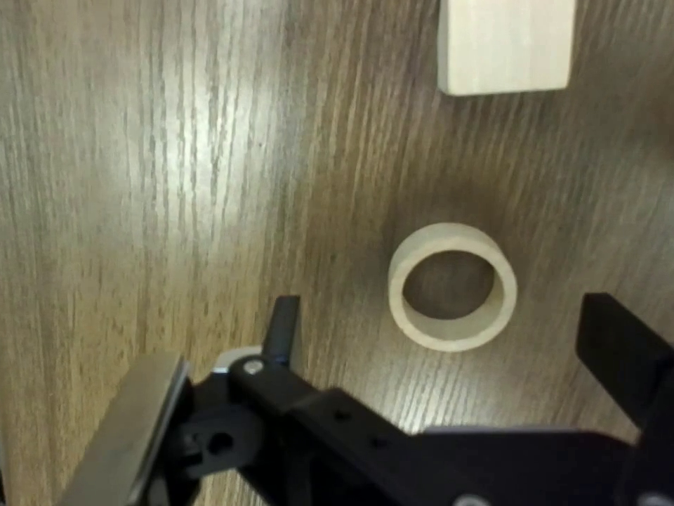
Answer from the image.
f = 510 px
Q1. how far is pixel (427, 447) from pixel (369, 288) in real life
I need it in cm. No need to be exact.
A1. 9 centimetres

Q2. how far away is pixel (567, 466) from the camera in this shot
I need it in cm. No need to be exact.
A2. 8 centimetres

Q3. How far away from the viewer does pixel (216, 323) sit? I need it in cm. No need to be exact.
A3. 19 centimetres

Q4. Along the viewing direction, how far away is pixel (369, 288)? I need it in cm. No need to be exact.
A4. 18 centimetres

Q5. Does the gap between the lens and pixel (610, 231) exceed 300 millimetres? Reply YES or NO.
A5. NO

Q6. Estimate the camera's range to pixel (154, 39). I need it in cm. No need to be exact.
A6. 16 centimetres

